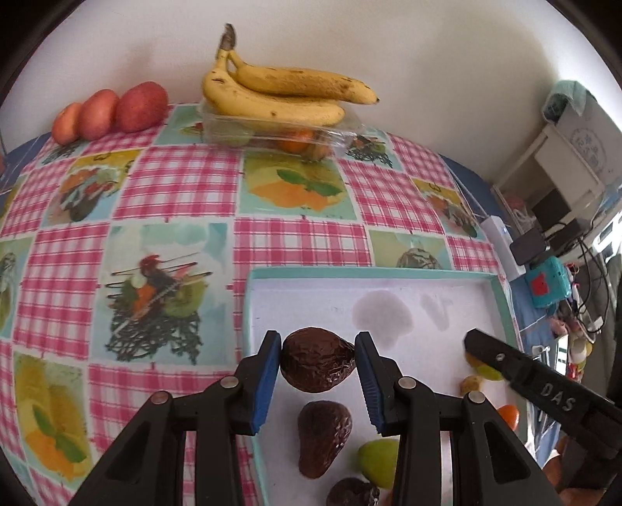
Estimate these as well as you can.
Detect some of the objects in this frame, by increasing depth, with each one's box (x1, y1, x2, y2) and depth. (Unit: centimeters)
green fruit: [357, 438, 399, 489], 11.1 cm
small brown fruit: [460, 375, 483, 397], 16.9 cm
yellow banana: [202, 25, 345, 126], 17.0 cm
green fruit: [475, 364, 503, 381], 17.8 cm
green fruit: [209, 121, 255, 147], 19.6 cm
yellow banana: [229, 49, 379, 104], 20.3 cm
small orange fruit: [277, 129, 314, 154], 21.8 cm
white tray: [244, 267, 527, 506], 21.8 cm
clear plastic container: [197, 100, 364, 161], 22.8 cm
white power strip: [480, 216, 526, 281], 31.1 cm

